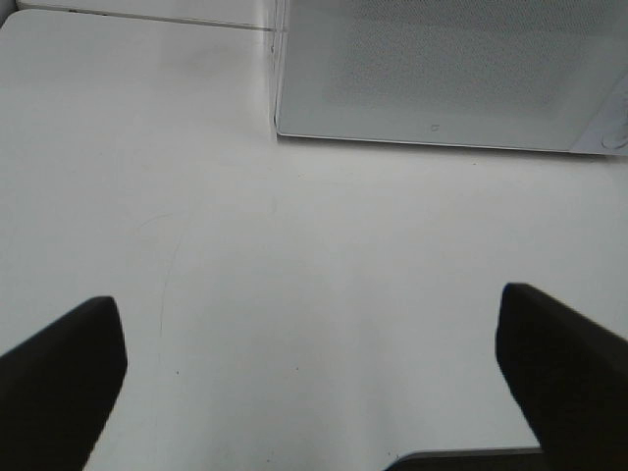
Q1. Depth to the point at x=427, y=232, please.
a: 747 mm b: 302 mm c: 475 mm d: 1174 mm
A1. c: 475 mm

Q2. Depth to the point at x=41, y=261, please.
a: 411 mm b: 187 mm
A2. a: 411 mm

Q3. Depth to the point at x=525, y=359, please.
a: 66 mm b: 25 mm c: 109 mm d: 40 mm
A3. c: 109 mm

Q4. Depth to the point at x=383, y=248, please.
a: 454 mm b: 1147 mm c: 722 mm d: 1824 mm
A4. a: 454 mm

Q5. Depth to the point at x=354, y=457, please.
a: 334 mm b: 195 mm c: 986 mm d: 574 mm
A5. a: 334 mm

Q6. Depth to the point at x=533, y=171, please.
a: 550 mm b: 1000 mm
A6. a: 550 mm

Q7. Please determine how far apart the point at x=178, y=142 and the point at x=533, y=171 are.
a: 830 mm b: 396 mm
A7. b: 396 mm

